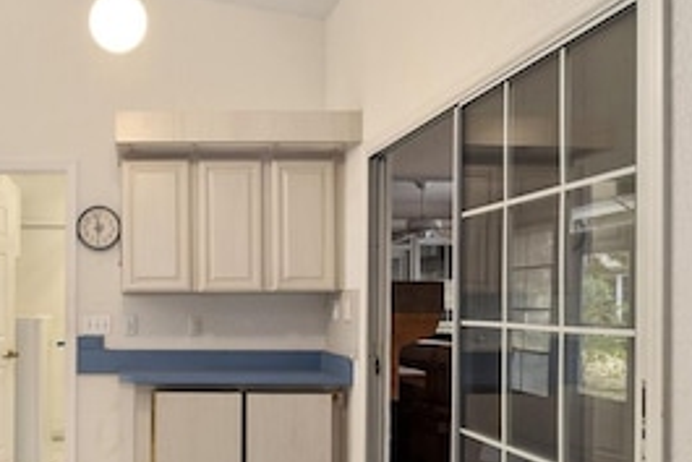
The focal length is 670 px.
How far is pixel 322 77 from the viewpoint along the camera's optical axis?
430 cm

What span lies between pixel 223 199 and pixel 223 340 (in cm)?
84

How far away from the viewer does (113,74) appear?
387cm

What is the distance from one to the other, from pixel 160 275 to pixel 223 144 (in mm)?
775

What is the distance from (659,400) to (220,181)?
101 inches

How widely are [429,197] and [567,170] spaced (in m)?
4.41

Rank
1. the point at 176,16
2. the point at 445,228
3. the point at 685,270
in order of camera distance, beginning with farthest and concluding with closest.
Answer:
the point at 445,228, the point at 176,16, the point at 685,270

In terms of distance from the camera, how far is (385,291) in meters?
3.37

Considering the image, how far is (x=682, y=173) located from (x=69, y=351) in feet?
9.98

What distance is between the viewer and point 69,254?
3.63m

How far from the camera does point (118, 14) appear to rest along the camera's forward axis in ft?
8.48

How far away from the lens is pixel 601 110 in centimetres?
192

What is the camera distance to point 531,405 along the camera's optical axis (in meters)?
2.08

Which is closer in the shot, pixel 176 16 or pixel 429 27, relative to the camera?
pixel 429 27

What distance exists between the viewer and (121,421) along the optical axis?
361 cm

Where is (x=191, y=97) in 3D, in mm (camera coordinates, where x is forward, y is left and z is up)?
(4032, 954, 790)

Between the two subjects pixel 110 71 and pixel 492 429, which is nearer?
pixel 492 429

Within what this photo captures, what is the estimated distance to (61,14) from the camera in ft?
12.5

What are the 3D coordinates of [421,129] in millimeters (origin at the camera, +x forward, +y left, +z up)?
(2979, -247, 389)

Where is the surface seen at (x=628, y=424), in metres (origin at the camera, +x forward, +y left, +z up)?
(1.73, -0.61, -0.46)

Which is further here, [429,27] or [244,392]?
[244,392]

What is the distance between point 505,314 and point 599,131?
1.92ft

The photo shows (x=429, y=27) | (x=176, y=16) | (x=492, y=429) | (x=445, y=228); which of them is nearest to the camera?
(x=492, y=429)
